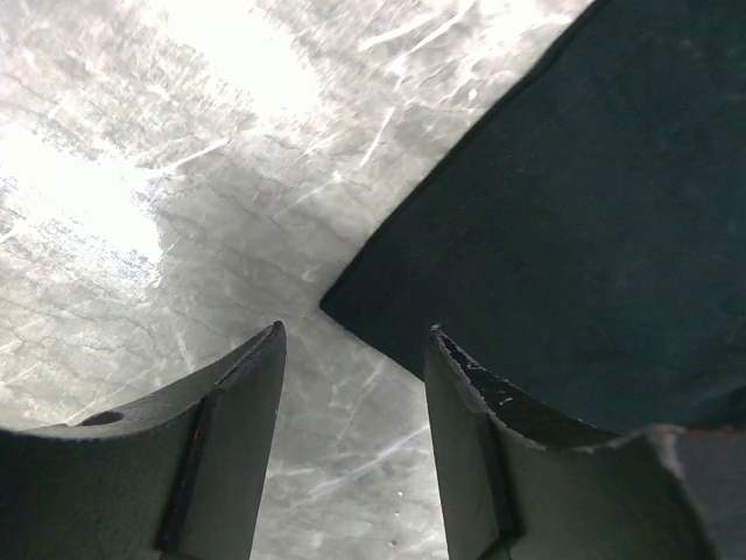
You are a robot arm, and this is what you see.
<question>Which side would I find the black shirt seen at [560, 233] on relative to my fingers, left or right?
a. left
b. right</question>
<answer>b. right</answer>
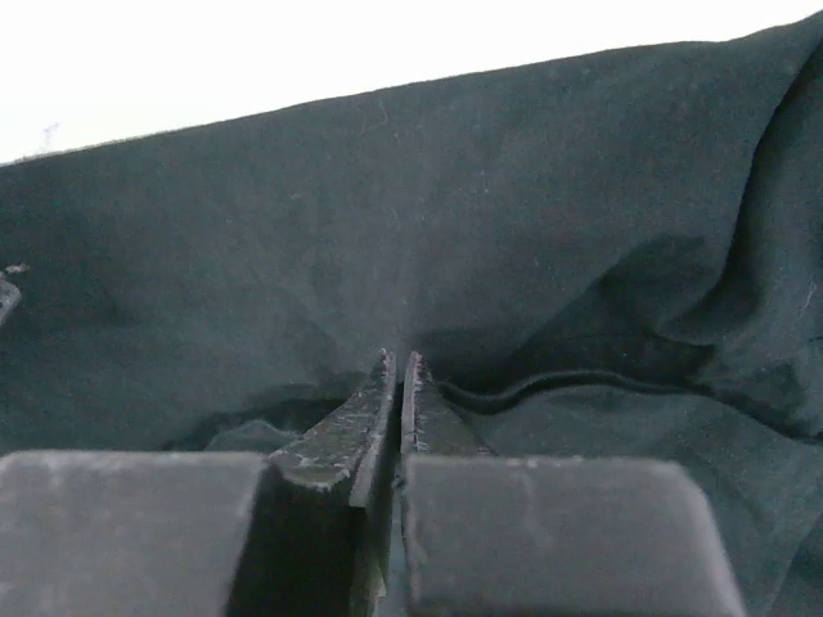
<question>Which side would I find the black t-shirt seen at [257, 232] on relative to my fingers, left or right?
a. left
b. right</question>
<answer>a. left</answer>
